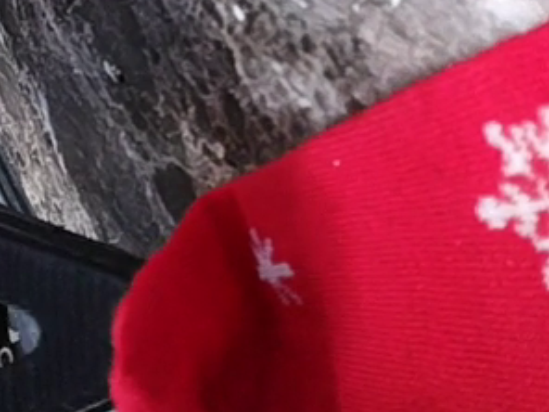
<question>the depth at the spot at (140, 353)?</question>
<answer>7.9 centimeters</answer>
<question>Quick one: depth of the spot at (219, 112)?</question>
<answer>9.5 centimeters</answer>
<question>Depth comparison between the spot at (264, 251) and the spot at (403, 221): which is farther?</question>
<answer>the spot at (264, 251)</answer>
<question>How far off is the spot at (0, 251) from whoever took this picture?</question>
<answer>8.2 centimeters</answer>
<question>Is the spot at (99, 372) in excess of 15 centimeters from the lens?</question>
<answer>no</answer>
<question>how about the spot at (388, 362), is it farther than 4 centimeters from the camera</question>
<answer>yes</answer>
